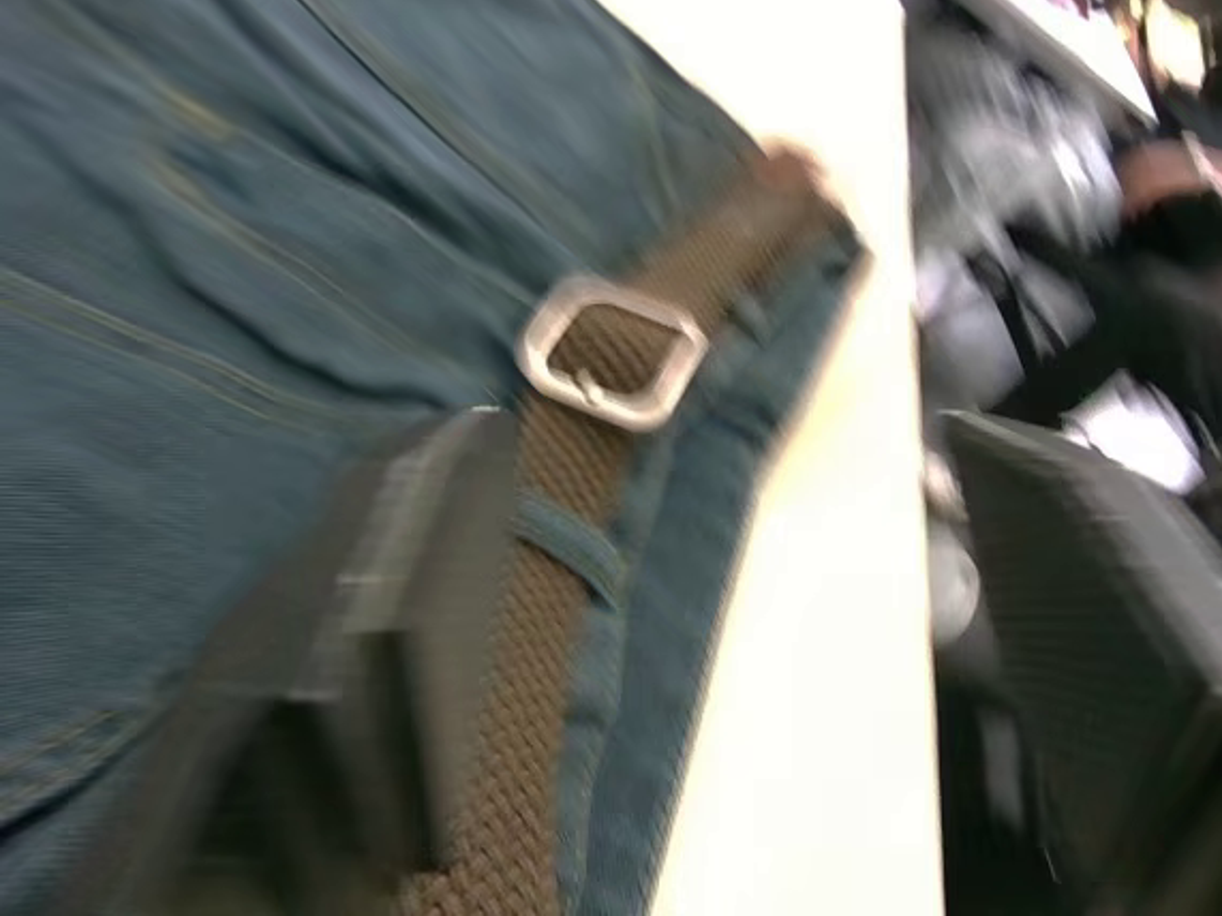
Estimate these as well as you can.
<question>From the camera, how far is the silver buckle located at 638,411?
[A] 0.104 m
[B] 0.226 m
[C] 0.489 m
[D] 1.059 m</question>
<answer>B</answer>
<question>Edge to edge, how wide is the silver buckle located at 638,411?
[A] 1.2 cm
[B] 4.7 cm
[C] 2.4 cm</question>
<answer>B</answer>
